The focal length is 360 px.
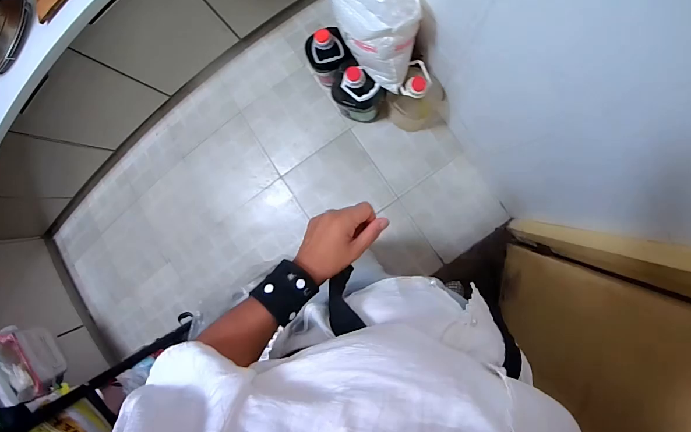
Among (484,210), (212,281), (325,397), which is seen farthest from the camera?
(212,281)

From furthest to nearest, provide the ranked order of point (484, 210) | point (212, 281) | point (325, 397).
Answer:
point (212, 281) > point (484, 210) > point (325, 397)

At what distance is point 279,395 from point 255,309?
0.171 meters

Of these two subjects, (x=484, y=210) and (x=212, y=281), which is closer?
(x=484, y=210)

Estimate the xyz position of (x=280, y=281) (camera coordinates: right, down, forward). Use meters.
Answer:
(-0.069, 0.070, 0.372)

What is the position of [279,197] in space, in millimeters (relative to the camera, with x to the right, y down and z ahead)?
(-250, -67, 1335)

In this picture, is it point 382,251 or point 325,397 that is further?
point 382,251

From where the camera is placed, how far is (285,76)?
1.298m

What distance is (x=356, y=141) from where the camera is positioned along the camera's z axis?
1.278 metres

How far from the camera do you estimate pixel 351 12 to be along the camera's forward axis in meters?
0.738

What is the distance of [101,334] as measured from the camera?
1.428 meters

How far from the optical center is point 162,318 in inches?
54.89

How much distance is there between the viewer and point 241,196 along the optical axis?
4.403 feet

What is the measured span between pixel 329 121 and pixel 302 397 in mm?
1207

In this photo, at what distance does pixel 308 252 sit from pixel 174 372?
0.660 feet

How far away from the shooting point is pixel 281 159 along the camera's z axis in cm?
132.1

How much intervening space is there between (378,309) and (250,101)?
1.170 meters

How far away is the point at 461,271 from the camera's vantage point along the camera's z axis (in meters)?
1.256

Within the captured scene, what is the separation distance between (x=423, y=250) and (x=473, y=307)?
37.39 inches

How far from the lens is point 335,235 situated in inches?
15.54

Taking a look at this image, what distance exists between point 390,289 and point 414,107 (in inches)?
29.94

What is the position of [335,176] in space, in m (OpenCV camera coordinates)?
(-0.037, -0.144, 1.308)

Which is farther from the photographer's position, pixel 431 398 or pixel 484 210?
pixel 484 210
